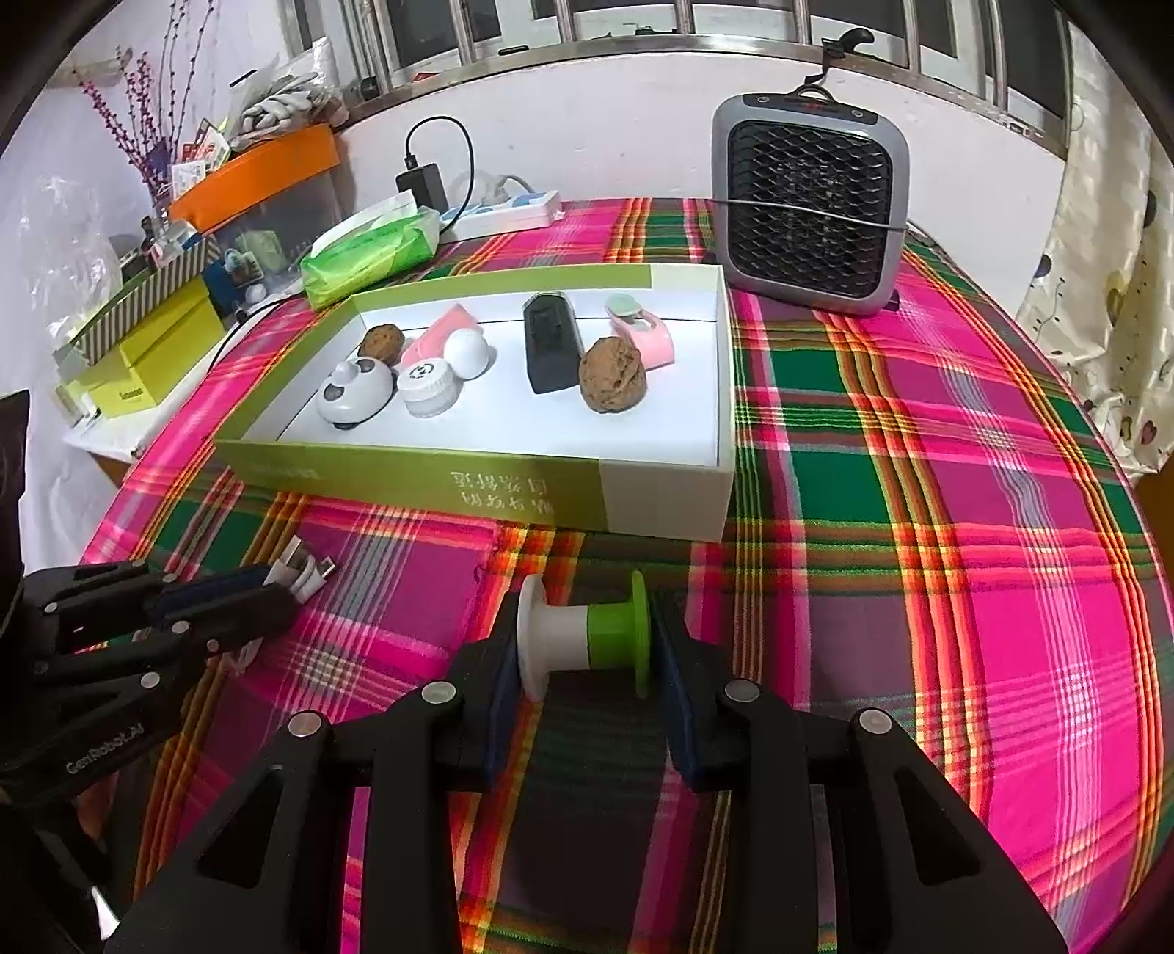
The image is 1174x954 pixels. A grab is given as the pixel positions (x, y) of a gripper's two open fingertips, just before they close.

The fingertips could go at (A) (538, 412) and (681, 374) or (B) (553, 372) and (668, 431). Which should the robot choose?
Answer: A

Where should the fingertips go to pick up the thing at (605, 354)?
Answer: [[556, 401], [670, 390]]

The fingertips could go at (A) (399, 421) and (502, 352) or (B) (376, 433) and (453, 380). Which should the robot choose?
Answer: A

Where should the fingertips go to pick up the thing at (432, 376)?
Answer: [[384, 425], [508, 345]]

